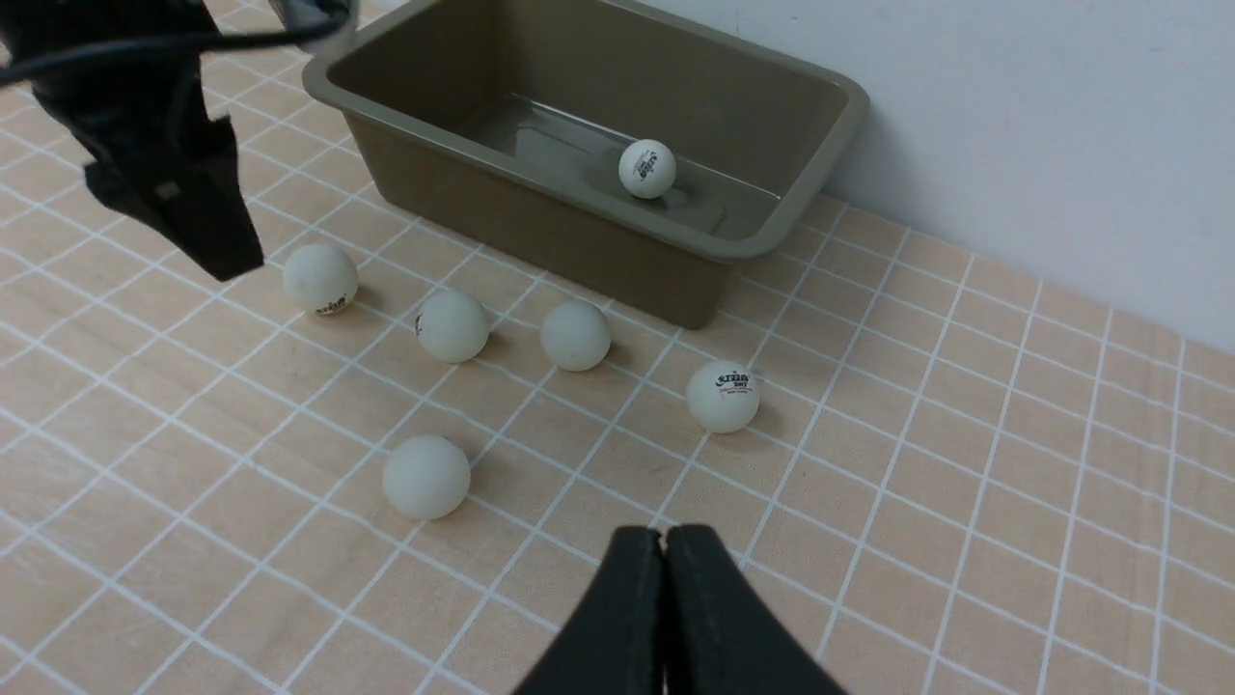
Input: A person stands in front of the camera, facing it. Which of their hands, right or left, is nearer to the matte white plastic ball seen at (x=426, y=474)?
Output: Right.
Input: Compared with the spot now at the image centre, does the matte white plastic ball seen at (x=426, y=474) slip out of the picture earlier or later when the camera turns left?
Output: Later.
